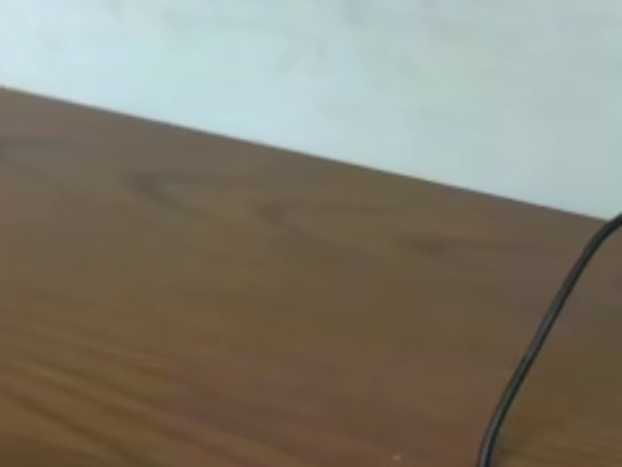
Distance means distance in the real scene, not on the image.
From the spot at pixel 587,447 to the spot at pixel 543,246 it is 0.20 m.
The 3D distance between the spot at pixel 409,323 and the spot at pixel 468,445 comes to 0.10 m.
Looking at the spot at pixel 409,323 and the spot at pixel 543,246, the camera sits closer to the spot at pixel 409,323.
